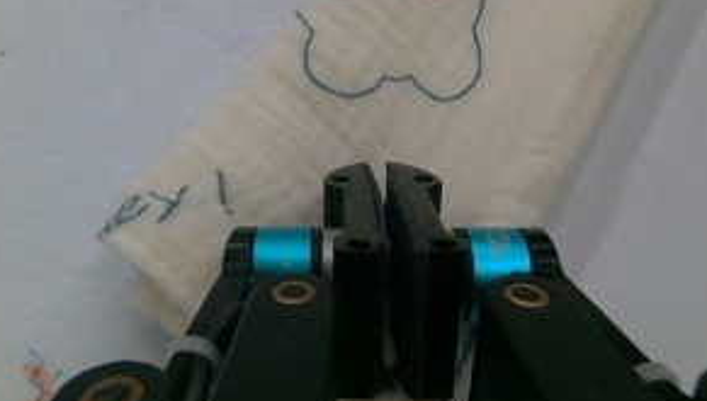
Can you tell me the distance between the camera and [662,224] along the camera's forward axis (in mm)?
120

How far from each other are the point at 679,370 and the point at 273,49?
0.107 meters

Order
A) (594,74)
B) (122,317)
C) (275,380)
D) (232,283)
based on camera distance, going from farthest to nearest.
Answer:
(594,74)
(122,317)
(232,283)
(275,380)

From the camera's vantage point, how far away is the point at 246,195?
4.03 inches

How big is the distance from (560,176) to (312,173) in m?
0.051

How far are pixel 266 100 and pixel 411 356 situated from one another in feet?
0.207

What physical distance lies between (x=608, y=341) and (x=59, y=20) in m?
0.157

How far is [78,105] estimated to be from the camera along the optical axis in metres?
0.132

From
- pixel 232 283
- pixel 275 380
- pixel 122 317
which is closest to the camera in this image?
pixel 275 380

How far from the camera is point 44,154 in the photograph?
125 millimetres

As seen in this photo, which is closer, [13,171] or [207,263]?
[207,263]

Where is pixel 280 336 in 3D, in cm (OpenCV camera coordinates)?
(-0.9, 1.7, 6.4)

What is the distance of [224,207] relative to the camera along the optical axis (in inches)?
3.90

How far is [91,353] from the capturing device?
104mm

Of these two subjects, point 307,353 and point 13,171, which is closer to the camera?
point 307,353

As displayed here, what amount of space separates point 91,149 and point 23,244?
2.7 cm

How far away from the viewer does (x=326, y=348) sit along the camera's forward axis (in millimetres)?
62

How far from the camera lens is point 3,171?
123mm

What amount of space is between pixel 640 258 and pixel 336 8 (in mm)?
89

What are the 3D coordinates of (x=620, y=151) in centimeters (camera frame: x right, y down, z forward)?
(6.3, -1.2, 12.8)

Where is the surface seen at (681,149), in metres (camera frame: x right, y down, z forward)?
(0.078, -0.012, 0.129)

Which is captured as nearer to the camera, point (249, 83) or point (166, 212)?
point (166, 212)

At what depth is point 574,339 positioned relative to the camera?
6.6cm
